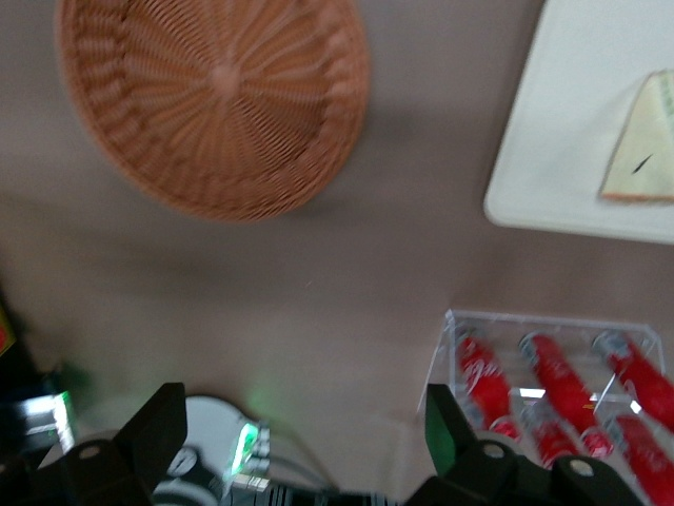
Query: The distance from the gripper fingertips to the round reddish-brown woven wicker basket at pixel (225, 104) is what? Measure in centimeters.
Result: Approximately 37.4 cm.
